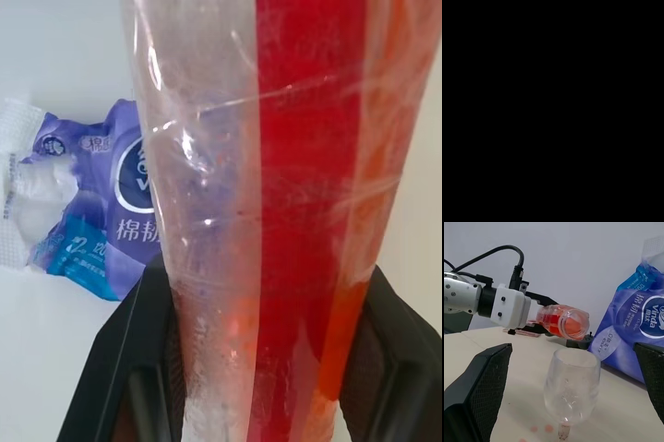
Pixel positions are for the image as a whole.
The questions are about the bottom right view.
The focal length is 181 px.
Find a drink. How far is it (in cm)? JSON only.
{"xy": [556, 320], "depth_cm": 25.6}
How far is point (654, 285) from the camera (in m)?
0.61
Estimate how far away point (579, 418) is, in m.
0.24
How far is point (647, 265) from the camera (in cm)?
61.8
